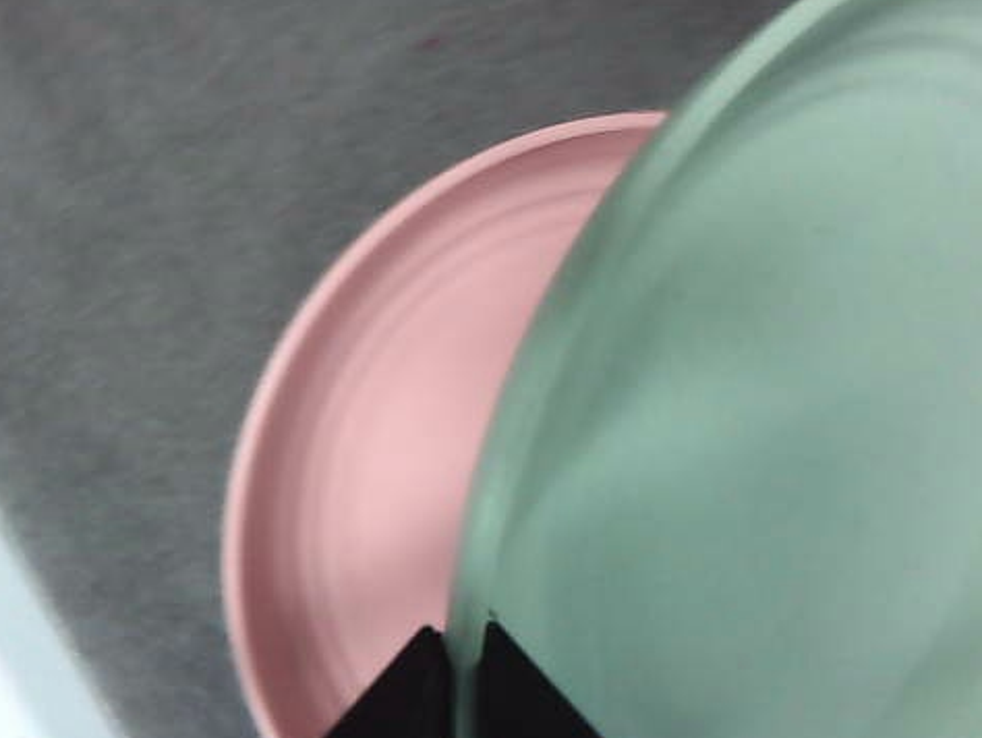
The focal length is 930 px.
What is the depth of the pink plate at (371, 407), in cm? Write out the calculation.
Actual span ≈ 14.9 cm
Opposite edges: (257, 722), (506, 143)
Apparent span = √((506 − 257)² + (722 − 143)²) = 630 px
Depth = focal length × actual span / apparent span = 930 × 14.9 / 630 = 22.0 cm
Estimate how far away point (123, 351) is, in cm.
22.5
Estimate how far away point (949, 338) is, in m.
0.149
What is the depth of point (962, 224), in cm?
13.9
